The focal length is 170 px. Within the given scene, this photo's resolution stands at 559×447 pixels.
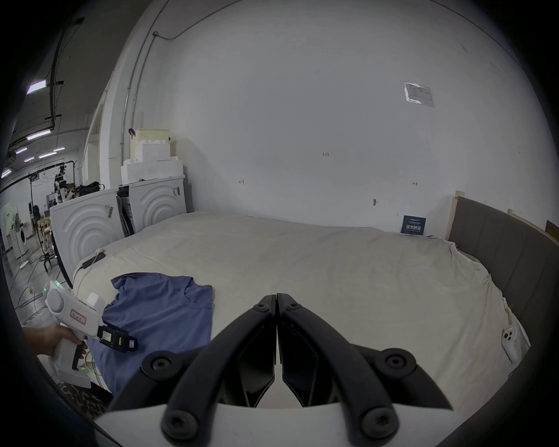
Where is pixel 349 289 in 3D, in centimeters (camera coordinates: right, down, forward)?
(20.9, 19.8, 44.6)

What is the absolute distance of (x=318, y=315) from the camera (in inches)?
14.42

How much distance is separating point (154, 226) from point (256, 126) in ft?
3.414

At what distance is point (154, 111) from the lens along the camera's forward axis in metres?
1.442

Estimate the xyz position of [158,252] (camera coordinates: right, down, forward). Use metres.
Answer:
(-0.567, 0.132, 0.637)

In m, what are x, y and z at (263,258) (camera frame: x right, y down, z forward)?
(-0.061, 0.134, 0.626)

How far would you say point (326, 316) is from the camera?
14.18 inches

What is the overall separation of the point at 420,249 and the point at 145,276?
4.006 feet

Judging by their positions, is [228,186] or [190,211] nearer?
[228,186]

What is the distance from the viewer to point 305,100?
90.1 centimetres

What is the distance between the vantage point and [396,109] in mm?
701

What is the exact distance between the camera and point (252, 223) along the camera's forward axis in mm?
1055

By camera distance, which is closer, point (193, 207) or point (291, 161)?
point (291, 161)

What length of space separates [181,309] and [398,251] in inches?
34.55

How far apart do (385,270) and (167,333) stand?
0.705 m

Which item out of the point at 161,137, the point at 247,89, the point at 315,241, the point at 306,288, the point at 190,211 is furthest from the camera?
the point at 190,211

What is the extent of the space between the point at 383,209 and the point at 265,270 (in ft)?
2.767

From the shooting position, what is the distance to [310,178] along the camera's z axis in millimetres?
1054

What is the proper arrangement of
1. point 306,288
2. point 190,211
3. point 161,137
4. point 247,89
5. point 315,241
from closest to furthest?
point 306,288 → point 315,241 → point 247,89 → point 161,137 → point 190,211

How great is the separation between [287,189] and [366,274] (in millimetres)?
791

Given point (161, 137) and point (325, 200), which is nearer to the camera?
point (325, 200)

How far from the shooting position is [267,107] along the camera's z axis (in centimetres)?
100.3

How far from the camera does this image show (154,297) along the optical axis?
1.234ft
